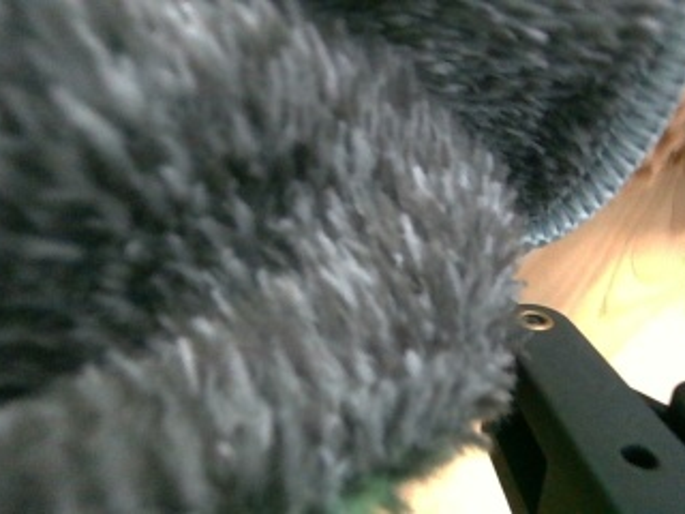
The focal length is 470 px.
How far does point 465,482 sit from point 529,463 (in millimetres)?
62

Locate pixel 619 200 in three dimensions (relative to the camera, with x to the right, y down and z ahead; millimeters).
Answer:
(125, -26, 199)

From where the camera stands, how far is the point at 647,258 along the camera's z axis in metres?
0.187

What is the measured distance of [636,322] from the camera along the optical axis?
169mm

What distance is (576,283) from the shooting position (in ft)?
0.556

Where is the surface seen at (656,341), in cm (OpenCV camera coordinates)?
(11.9, 3.2, 16.7)

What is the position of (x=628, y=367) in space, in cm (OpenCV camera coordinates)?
(10.3, 4.0, 15.8)

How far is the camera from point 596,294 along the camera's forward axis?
170mm

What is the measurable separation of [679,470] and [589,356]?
0.074 ft

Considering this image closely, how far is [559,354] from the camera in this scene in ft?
0.231

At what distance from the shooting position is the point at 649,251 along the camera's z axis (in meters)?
0.189

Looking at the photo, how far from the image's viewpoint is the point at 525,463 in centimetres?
7.1

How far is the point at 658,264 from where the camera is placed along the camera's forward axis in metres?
0.187

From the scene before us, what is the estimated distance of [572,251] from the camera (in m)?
0.176
